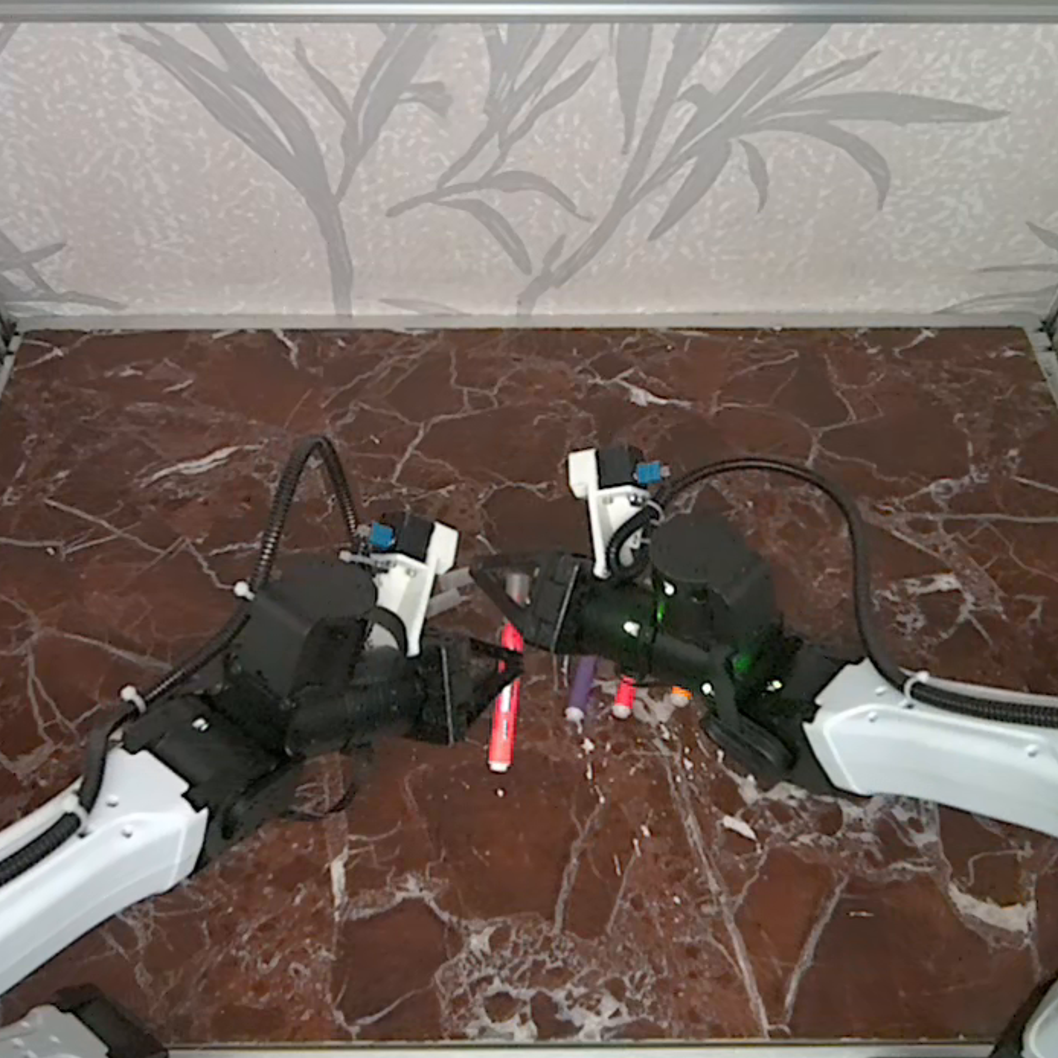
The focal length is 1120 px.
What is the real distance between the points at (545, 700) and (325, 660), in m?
0.366
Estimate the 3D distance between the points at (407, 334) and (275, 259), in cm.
16.4
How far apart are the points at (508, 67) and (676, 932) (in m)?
0.750
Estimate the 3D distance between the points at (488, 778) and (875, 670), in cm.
38.5
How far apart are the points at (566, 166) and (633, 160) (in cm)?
6.7
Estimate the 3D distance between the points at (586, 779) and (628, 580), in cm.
24.3
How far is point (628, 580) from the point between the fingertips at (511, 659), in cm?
10.9
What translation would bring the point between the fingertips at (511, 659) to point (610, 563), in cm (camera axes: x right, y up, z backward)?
6.5, 7.4, 4.9
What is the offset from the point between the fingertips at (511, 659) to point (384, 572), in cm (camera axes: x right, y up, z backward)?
-8.4, 7.0, 6.5
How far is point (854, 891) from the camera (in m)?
0.854
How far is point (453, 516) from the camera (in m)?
1.082
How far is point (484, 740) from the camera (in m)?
0.933
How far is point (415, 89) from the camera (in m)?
1.061
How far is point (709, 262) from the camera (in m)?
1.232
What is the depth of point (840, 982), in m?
0.815
